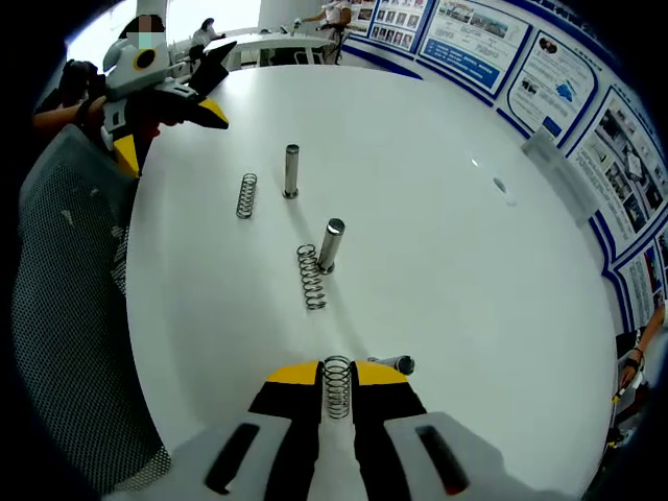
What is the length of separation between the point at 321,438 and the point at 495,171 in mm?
549

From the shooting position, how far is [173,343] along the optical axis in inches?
5.08

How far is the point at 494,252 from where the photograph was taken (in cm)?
24.2

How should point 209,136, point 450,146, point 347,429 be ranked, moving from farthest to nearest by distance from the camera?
point 450,146 > point 209,136 > point 347,429

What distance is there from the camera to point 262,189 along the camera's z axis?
0.713ft

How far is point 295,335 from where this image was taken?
156mm

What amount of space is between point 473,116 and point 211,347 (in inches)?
39.24

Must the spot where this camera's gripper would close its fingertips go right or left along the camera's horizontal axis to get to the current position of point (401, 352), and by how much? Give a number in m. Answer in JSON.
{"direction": "right", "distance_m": 0.047}

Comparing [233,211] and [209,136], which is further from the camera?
[209,136]

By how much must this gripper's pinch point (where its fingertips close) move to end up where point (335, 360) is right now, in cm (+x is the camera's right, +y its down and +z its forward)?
(-0.6, 1.5, 2.5)

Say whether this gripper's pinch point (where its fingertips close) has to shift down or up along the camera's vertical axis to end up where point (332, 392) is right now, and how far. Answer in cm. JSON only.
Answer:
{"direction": "down", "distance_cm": 3.5}

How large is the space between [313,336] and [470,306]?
6.30 inches

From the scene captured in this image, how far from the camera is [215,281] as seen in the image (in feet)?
0.533

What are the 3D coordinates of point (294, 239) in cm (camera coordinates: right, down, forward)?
(-3.9, -1.6, 19.5)

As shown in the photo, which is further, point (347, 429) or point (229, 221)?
point (229, 221)

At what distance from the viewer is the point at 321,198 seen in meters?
0.225

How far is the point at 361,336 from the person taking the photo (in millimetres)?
164

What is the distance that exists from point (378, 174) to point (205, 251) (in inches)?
8.53

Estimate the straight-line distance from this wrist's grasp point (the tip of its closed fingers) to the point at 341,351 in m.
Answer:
0.032

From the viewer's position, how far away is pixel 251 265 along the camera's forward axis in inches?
6.90

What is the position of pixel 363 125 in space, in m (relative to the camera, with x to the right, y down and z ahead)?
(0.043, -0.225, 0.326)

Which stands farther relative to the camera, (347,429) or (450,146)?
(450,146)

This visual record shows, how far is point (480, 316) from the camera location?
191 millimetres

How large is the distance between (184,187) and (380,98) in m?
0.471

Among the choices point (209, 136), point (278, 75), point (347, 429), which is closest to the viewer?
point (347, 429)

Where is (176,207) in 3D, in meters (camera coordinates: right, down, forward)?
(-0.175, -0.055, 0.188)

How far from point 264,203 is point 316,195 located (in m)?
0.055
